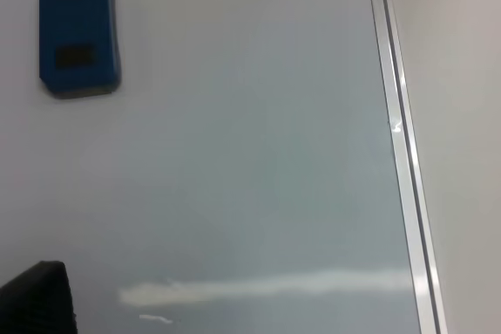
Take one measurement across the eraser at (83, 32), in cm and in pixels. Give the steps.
Physical size: about 5.8 cm
Endpoints: (38, 32), (116, 32)
Size in pixels = 116 - 38 = 78 px
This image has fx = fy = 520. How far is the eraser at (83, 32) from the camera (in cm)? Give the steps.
Depth = focal length * physical size / size in pixels = 520 * 5.8 / 78 = 38.7 cm
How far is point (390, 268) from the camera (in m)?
0.36
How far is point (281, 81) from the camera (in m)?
0.42
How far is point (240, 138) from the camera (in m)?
0.40
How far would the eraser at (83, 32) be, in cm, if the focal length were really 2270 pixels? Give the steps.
Depth = focal length * physical size / size in pixels = 2270 * 5.8 / 78 = 168.8 cm
